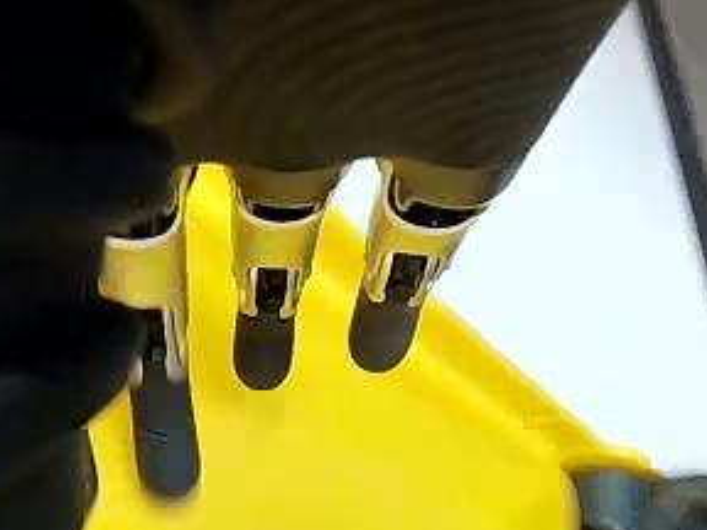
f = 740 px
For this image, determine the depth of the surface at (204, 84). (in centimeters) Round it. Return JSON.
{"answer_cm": 7}
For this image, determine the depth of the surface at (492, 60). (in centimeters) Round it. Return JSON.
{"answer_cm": 8}
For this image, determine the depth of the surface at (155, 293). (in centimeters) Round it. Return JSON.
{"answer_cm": 13}
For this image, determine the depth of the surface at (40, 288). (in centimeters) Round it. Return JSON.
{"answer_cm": 5}
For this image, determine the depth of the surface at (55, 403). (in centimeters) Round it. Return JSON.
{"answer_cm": 5}
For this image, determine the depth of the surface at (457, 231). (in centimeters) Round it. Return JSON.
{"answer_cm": 13}
